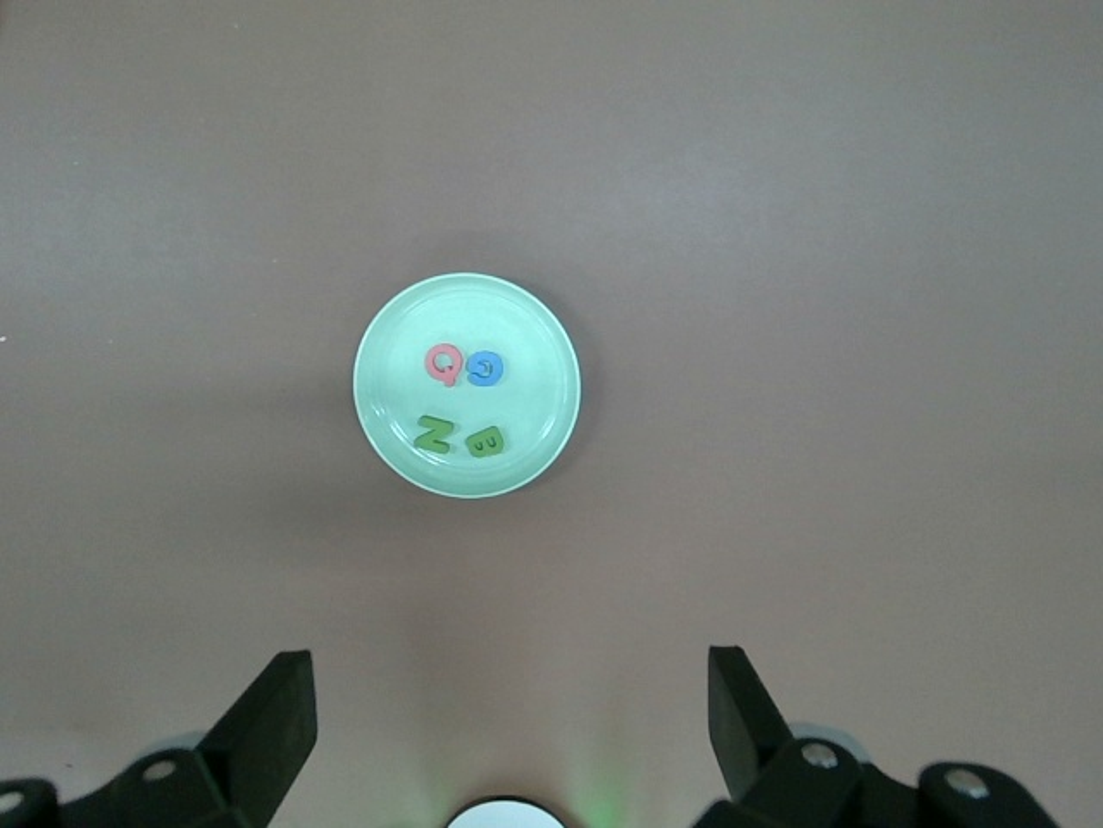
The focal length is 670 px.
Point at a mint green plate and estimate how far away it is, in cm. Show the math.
Location: (466, 371)
Endpoints: (354, 385), (579, 385)
Size in the image = 579 - 354 = 225 px
True size ≈ 19.7 cm
Depth = focal length * true size / size in the image = 670 * 19.7 / 225 = 58.7 cm
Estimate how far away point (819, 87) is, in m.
0.55
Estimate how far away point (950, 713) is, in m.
0.66
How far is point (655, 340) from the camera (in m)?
0.59
